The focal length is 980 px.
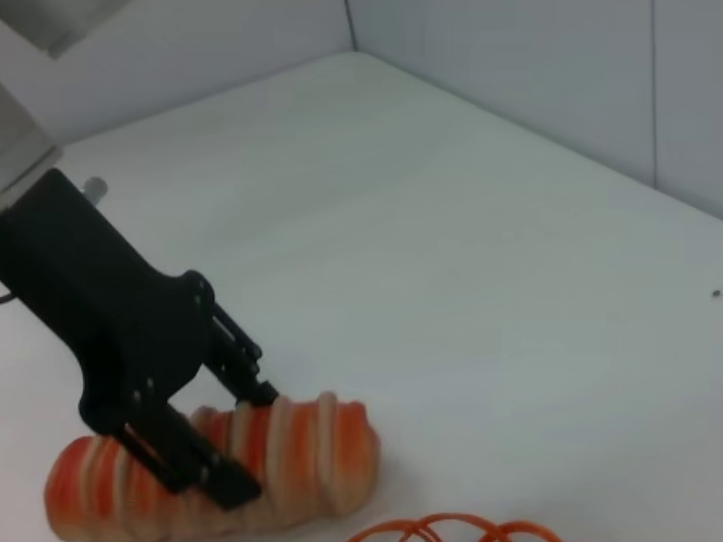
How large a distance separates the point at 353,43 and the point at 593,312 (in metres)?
0.58

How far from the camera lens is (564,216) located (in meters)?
0.65

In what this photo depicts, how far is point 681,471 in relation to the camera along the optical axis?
0.45 meters

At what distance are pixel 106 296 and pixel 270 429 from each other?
0.379 feet

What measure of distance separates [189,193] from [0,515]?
0.34m

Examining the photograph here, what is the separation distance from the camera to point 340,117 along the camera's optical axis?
0.88 metres

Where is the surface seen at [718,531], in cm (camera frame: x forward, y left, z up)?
(41.4, -15.1, -11.1)

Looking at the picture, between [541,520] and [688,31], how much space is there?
1.042ft

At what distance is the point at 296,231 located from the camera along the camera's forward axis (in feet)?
2.34

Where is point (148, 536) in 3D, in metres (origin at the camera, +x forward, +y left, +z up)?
(0.465, 0.098, -0.123)

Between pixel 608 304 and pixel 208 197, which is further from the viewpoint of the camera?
pixel 208 197

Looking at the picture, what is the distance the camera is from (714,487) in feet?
1.42

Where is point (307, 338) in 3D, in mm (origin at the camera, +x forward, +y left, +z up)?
(594, 32, -41)

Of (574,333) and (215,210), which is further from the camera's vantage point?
(215,210)

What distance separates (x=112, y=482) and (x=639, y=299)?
0.30 metres

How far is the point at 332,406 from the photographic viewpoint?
1.527 feet

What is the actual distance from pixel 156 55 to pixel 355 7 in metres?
0.21

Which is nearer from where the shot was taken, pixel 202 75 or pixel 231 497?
pixel 231 497

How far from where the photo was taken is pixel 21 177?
0.35 metres

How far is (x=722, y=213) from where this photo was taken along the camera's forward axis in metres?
0.62

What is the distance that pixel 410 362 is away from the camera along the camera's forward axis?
0.55 meters
